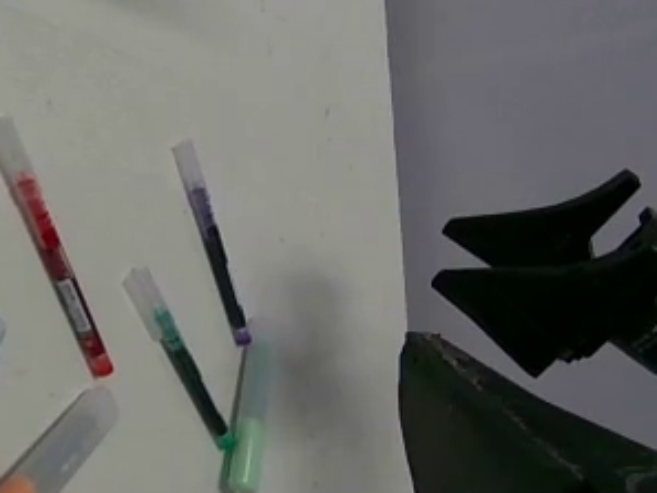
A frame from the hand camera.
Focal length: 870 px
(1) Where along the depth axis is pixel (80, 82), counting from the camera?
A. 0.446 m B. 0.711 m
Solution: A.
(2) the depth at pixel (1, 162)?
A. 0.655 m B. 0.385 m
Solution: B.
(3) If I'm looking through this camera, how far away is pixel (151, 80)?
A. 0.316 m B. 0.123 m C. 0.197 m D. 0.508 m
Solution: D.
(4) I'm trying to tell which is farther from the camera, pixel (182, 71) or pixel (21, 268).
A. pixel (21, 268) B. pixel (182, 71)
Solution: B.
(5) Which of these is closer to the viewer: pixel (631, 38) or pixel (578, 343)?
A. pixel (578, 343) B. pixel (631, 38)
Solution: A.
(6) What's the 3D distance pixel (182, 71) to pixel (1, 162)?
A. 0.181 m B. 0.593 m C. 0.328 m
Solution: A.
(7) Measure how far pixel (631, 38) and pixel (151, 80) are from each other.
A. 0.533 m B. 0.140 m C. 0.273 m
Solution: A.
